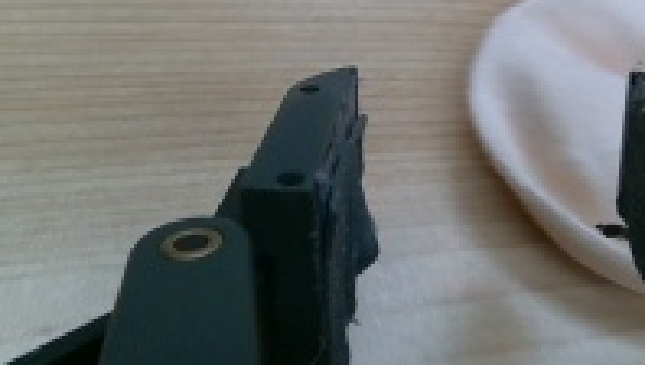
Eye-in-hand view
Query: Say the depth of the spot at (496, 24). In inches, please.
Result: 5.8
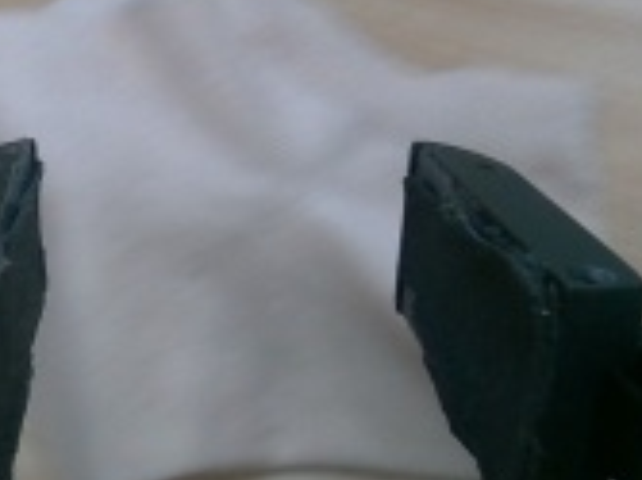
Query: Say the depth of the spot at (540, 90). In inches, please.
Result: 6.5
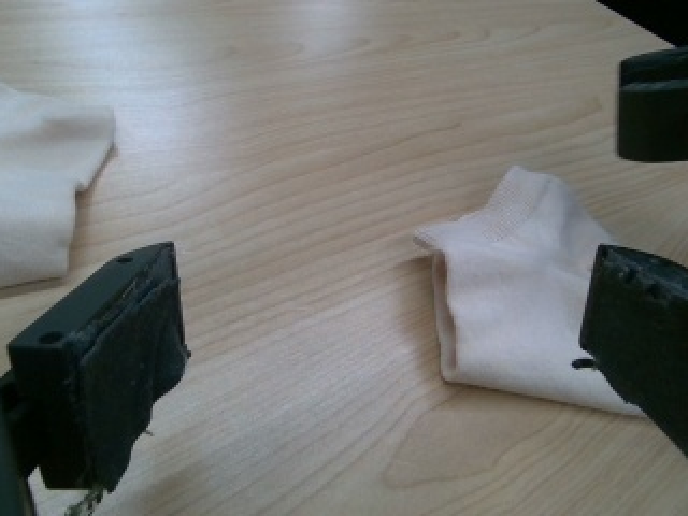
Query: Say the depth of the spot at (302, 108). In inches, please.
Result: 9.2
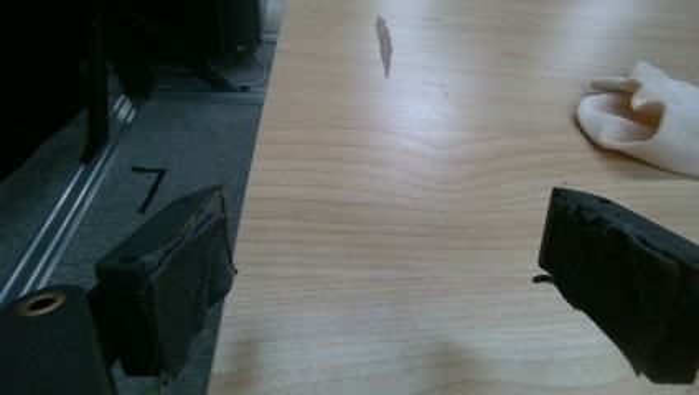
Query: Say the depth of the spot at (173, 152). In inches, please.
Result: 43.1
